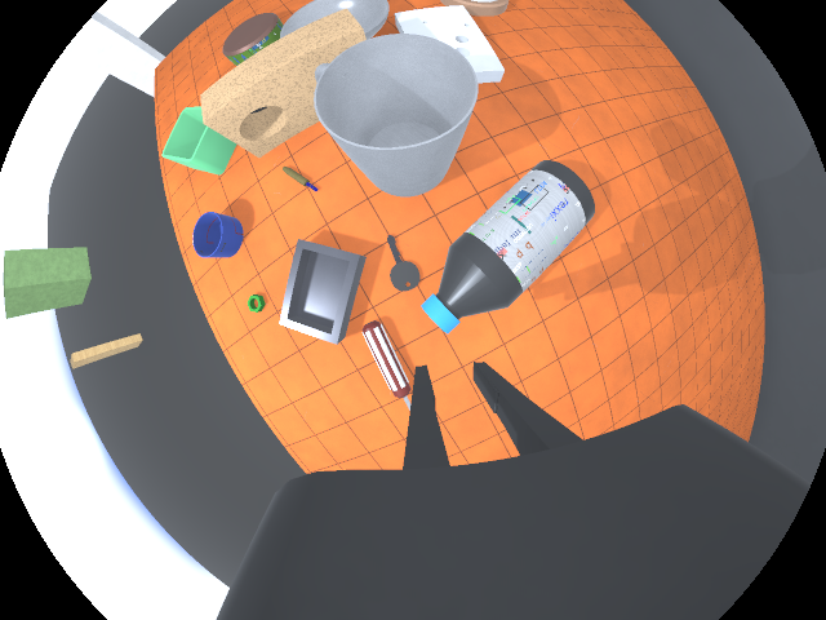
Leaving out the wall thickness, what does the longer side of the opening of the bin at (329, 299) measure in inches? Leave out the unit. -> 2.5
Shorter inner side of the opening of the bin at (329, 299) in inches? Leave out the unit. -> 1.7
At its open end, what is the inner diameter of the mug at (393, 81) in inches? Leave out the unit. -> 3.5
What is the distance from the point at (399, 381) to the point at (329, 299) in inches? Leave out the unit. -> 3.7
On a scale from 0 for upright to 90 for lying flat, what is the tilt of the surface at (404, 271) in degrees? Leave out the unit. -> 90
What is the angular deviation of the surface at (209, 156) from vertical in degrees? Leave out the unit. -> 0
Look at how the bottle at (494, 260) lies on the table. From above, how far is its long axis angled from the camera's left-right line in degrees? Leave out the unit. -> 44
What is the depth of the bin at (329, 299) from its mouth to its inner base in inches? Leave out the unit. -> 0.7
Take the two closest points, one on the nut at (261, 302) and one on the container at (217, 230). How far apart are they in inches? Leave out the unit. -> 2.0
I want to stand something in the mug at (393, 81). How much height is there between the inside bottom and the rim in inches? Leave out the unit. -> 4.2
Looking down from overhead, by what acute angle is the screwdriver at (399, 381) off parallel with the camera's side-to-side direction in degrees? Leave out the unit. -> 66
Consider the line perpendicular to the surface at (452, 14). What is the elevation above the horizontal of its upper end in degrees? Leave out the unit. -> 90
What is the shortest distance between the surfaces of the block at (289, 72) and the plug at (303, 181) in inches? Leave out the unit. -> 1.2
